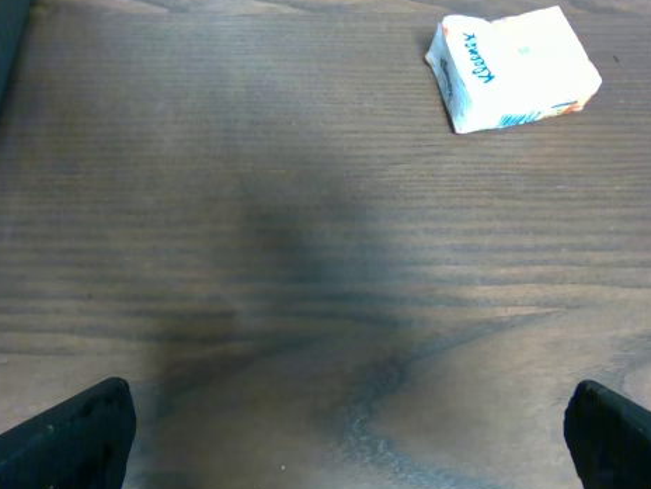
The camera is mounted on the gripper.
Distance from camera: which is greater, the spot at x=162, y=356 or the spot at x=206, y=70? The more distant is the spot at x=206, y=70.
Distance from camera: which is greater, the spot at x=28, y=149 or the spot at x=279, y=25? The more distant is the spot at x=279, y=25.
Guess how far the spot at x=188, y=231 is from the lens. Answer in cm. About 19.4 cm.
